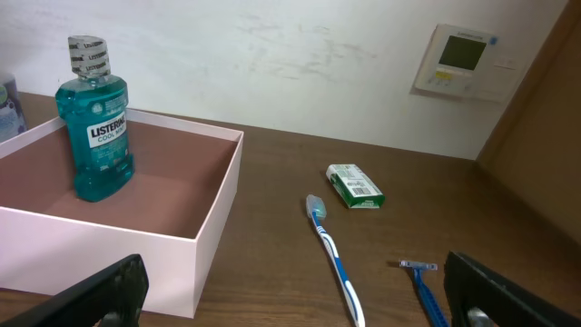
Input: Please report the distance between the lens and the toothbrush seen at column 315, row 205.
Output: 15.6 inches
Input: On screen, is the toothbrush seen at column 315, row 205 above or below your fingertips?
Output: Above
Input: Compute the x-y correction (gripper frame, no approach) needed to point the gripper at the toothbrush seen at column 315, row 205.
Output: 1.4 inches right; 5.7 inches down
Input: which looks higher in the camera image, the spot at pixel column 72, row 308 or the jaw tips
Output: The jaw tips
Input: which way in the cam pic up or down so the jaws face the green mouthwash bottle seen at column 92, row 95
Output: Up
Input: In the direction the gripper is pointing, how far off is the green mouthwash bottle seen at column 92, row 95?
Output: 8.4 inches
